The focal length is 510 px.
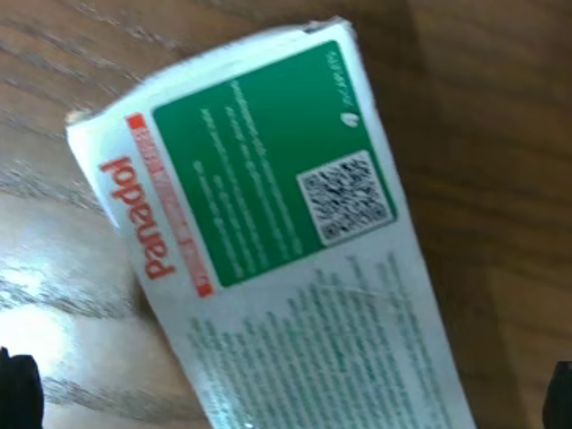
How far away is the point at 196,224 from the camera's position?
9.2 centimetres

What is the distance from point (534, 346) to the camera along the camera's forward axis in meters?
0.124

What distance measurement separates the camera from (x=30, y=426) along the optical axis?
0.307 ft

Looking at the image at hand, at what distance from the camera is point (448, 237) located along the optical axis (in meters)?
0.119

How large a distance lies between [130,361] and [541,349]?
0.100 meters

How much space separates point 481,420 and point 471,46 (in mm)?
90

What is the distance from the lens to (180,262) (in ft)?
0.305

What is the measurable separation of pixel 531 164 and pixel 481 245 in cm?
2.2

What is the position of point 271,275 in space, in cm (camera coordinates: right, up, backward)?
(-0.3, -1.1, -9.4)

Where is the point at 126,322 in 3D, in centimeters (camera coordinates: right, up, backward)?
(-3.8, -2.6, -12.1)

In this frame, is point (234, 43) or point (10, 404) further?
point (234, 43)

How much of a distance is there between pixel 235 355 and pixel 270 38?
0.192ft

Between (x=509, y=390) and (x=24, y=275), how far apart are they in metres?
0.120

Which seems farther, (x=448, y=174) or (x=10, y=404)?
(x=448, y=174)

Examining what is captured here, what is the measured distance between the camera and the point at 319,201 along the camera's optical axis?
0.301 ft

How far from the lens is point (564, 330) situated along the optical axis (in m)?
0.124

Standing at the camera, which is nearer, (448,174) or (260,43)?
(260,43)

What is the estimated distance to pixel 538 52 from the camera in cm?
11.2

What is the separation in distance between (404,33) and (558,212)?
5.5 cm

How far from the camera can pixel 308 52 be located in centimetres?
8.7

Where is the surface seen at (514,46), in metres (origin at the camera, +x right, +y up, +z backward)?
(0.051, 0.037, -0.112)
